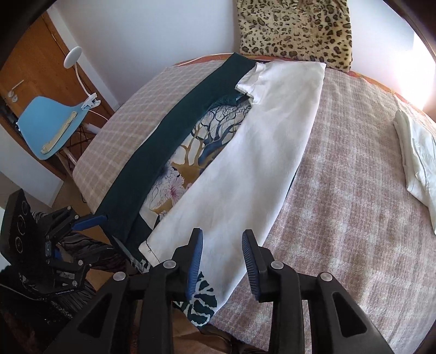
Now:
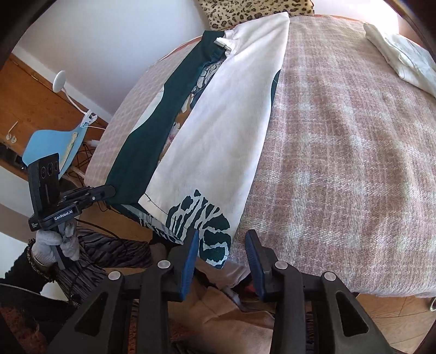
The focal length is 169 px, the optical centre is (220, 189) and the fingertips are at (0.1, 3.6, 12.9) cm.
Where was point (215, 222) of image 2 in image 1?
[206, 298]
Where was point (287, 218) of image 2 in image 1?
[257, 310]
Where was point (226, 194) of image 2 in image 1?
[220, 280]
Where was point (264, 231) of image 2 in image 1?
[238, 312]
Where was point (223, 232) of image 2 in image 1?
[210, 308]
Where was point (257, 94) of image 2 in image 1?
[274, 183]
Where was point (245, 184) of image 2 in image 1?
[236, 277]
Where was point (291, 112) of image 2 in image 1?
[292, 216]
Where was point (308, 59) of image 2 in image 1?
[329, 146]
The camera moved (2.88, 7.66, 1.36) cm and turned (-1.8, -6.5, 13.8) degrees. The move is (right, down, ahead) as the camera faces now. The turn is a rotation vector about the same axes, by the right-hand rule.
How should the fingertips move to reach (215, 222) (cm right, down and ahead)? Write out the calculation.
Same point in image 1: (206, 298)
Lens distortion: too large to triangulate
Estimated depth: about 13.3 cm
Right of the camera = (x - centre x) * depth / focal length = (215 - 220) * 13.3 / 169 = -0.4 cm
Down from the camera = (y - centre y) * depth / focal length = (222 - 189) * 13.3 / 169 = 2.6 cm
From the fingertips = (right, down, depth) - fingertips = (-0.4, 2.6, 13.3) - (0.1, 3.6, 12.9) = (-0.5, -1.0, 0.4) cm
Would the fingertips close on that exact spot? maybe
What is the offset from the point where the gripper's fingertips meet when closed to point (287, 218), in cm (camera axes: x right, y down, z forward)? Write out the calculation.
Same point in image 1: (257, 310)
Lens distortion: too large to triangulate
Estimated depth: about 11.0 cm
Right of the camera: about 4.7 cm
Down from the camera: about 2.1 cm
From the fingertips = (right, down, depth) - fingertips = (4.7, 2.1, 11.0) - (0.1, 3.6, 12.9) = (4.6, -1.5, -1.9) cm
Would the fingertips close on that exact spot? no
